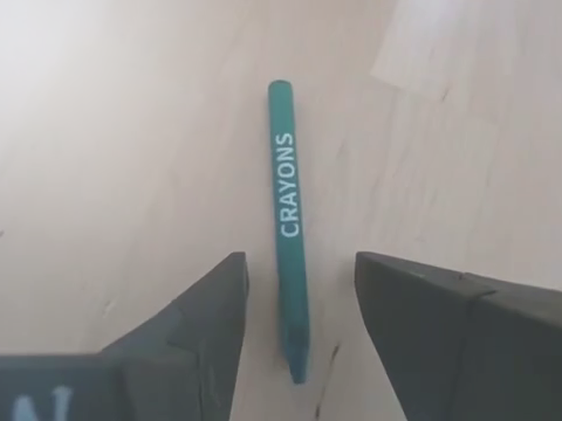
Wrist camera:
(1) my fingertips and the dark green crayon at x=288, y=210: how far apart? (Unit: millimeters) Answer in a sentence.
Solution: Measured from the fingertips, the dark green crayon at x=288, y=210 is 18 millimetres away.
